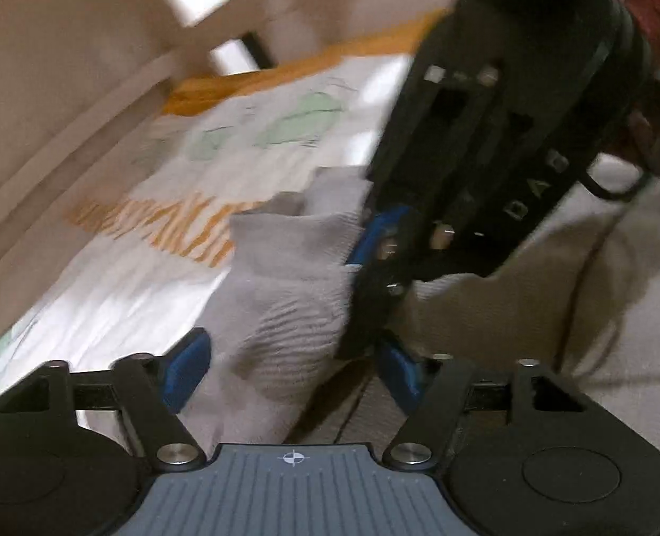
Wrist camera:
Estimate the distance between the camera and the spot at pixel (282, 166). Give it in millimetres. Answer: 485 mm
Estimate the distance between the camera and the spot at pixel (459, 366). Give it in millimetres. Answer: 96 mm
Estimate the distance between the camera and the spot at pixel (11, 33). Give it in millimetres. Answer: 709 mm
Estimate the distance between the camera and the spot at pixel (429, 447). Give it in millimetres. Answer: 64 mm
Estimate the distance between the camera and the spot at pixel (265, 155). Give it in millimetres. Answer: 538 mm
